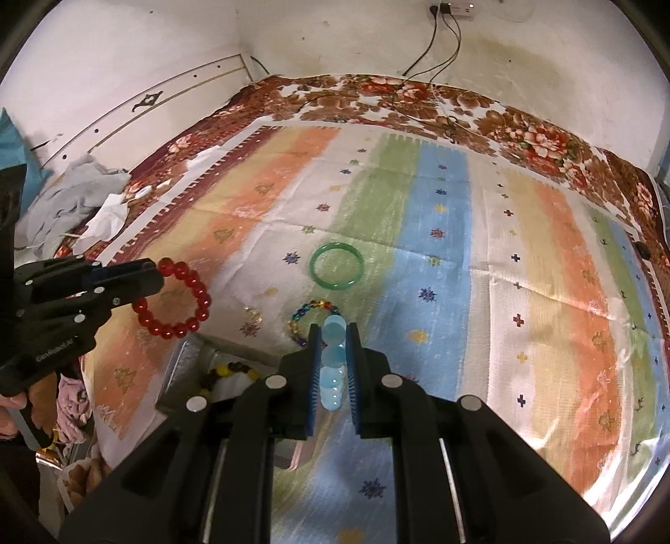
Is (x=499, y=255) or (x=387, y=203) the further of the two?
(x=387, y=203)

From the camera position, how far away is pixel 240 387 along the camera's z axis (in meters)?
0.25

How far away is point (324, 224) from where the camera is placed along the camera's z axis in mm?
404

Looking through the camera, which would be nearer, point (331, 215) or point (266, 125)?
point (331, 215)

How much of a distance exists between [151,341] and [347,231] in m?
0.33

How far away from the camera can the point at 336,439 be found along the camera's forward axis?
0.21m

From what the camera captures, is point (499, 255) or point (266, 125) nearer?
point (499, 255)

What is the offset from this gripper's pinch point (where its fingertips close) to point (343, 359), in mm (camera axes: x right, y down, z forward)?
(3, 5, -14)

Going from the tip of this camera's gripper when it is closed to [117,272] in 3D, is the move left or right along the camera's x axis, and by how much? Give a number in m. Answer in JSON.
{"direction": "left", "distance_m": 0.147}

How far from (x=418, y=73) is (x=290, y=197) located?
33.85 inches

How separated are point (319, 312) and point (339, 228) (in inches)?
5.84

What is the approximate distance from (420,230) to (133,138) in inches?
38.70

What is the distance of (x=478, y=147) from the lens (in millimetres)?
593

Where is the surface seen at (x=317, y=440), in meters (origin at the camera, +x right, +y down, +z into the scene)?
(-0.017, 0.165, 0.210)

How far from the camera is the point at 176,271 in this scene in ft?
0.53

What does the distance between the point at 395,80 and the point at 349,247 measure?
0.91m

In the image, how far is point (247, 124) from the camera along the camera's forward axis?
72.2 cm

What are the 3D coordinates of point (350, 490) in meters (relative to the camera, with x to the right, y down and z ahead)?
(0.014, 0.204, 0.173)

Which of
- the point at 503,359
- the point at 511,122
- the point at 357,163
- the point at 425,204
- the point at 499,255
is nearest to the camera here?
the point at 503,359

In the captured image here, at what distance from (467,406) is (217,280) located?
34.7 centimetres

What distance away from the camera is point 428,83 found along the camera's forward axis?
0.78m

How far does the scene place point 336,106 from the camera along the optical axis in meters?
0.76

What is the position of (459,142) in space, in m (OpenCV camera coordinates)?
(0.356, -0.368, 0.607)

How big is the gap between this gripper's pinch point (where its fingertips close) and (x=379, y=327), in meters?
0.17

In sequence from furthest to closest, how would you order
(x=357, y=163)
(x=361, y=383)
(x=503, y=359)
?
(x=357, y=163) > (x=503, y=359) > (x=361, y=383)

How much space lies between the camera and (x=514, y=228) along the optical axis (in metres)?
0.39

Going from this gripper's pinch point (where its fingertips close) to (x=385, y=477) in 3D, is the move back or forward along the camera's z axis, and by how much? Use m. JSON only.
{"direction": "forward", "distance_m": 0.048}
